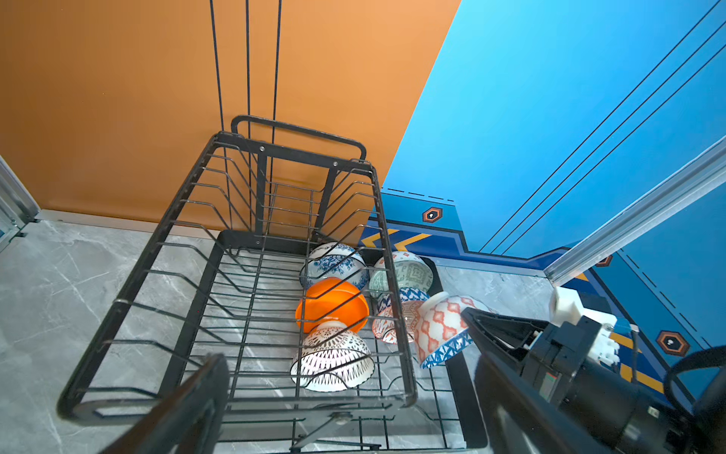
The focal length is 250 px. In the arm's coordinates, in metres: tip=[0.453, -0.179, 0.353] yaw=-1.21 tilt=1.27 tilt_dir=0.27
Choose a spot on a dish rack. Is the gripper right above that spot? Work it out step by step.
Dish rack: pixel (205, 279)
Where the gripper would land: below the picture
Gap right in the picture: about -0.147 m
Gap up in the picture: about 0.194 m
Picture right, in the arm's axes = (cos(yaw), sin(yaw)) = (cos(-1.21), sin(-1.21)) = (0.353, -0.936)
Picture up, in the arm's axes = (-sin(yaw), cos(yaw)) = (0.936, 0.353)
Move = gap right * picture right + gap up * picture up = -0.147 * (0.353, -0.936) + 0.194 * (0.936, 0.353) = (0.130, 0.206) m
New position = tip + move = (0.453, -0.179) + (0.130, 0.206) = (0.583, 0.027) m
Distance to move = sqrt(0.130^2 + 0.206^2) = 0.244 m
Lined up (within 0.02 m)? 0.244 >= 0.02, so no
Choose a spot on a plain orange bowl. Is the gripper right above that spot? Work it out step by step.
Plain orange bowl: pixel (321, 300)
Where the gripper would land: below the picture
Gap right in the picture: about 0.029 m
Gap up in the picture: about 0.165 m
Picture right, in the arm's axes = (cos(yaw), sin(yaw)) = (cos(-1.21), sin(-1.21)) = (0.353, -0.936)
Picture up, in the arm's axes = (-sin(yaw), cos(yaw)) = (0.936, 0.353)
Move = gap right * picture right + gap up * picture up = 0.029 * (0.353, -0.936) + 0.165 * (0.936, 0.353) = (0.165, 0.031) m
New position = tip + move = (0.453, -0.179) + (0.165, 0.031) = (0.618, -0.148) m
Distance to move = sqrt(0.165^2 + 0.031^2) = 0.168 m
Lined up (within 0.02 m)? 0.168 >= 0.02, so no
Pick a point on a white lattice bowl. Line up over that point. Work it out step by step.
White lattice bowl: pixel (336, 364)
Where the gripper would land: below the picture
Gap right in the picture: about 0.061 m
Gap up in the picture: about 0.089 m
Picture right, in the arm's axes = (cos(yaw), sin(yaw)) = (cos(-1.21), sin(-1.21)) = (0.353, -0.936)
Picture up, in the arm's axes = (-sin(yaw), cos(yaw)) = (0.936, 0.353)
Move = gap right * picture right + gap up * picture up = 0.061 * (0.353, -0.936) + 0.089 * (0.936, 0.353) = (0.105, -0.026) m
New position = tip + move = (0.453, -0.179) + (0.105, -0.026) = (0.558, -0.205) m
Distance to move = sqrt(0.105^2 + (-0.026)^2) = 0.108 m
Lined up already (within 0.02 m)? 0.108 >= 0.02, so no
